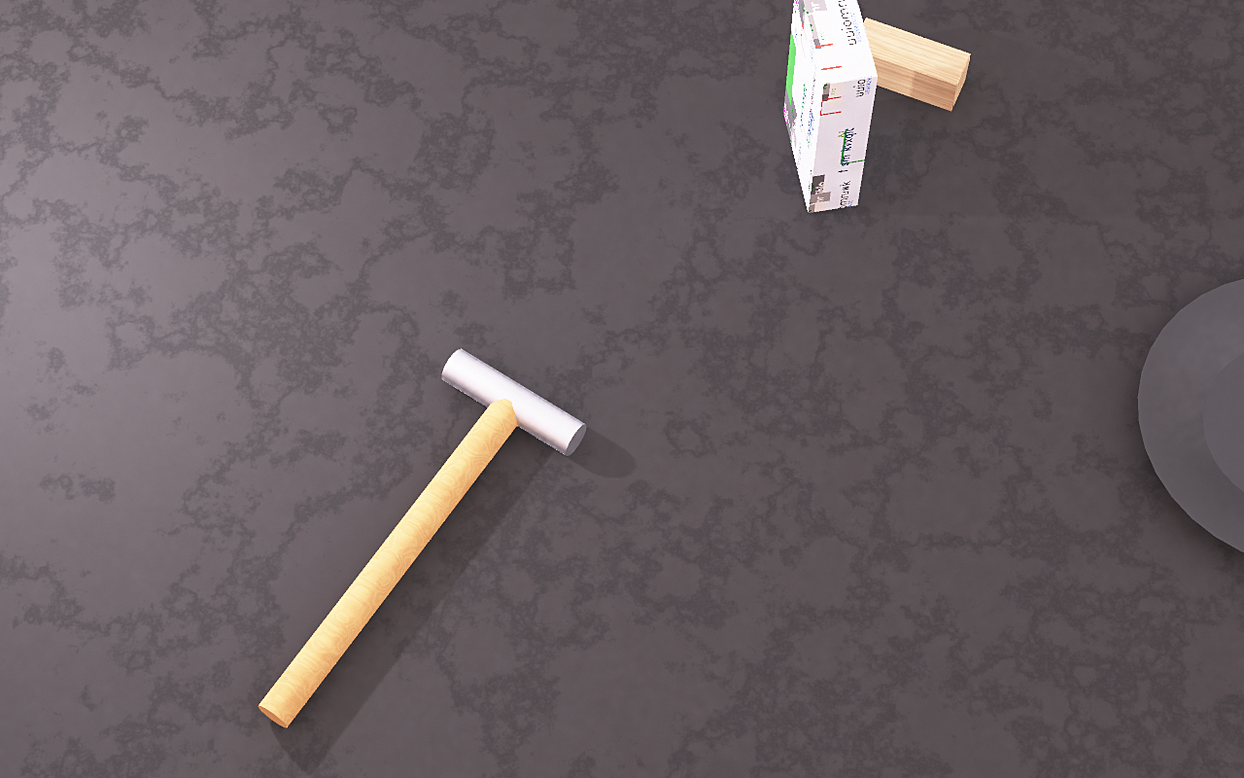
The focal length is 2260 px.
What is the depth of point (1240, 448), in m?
1.630
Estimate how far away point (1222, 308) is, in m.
1.666
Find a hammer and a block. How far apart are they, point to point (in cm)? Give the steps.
Hammer: at (424, 519), depth ≈ 159.1 cm
Block: at (916, 64), depth ≈ 173.9 cm
Gap in the image plane ≈ 50.0 cm
Depth gap = 173.9 - 159.1 = 14.8 cm
Straight-line distance = √(gap in the image plane² + depth gap²) = √(50.0² + 14.8²) = 52.1 cm
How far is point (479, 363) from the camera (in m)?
1.645
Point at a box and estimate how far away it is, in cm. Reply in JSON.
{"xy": [829, 100], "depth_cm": 158.7}
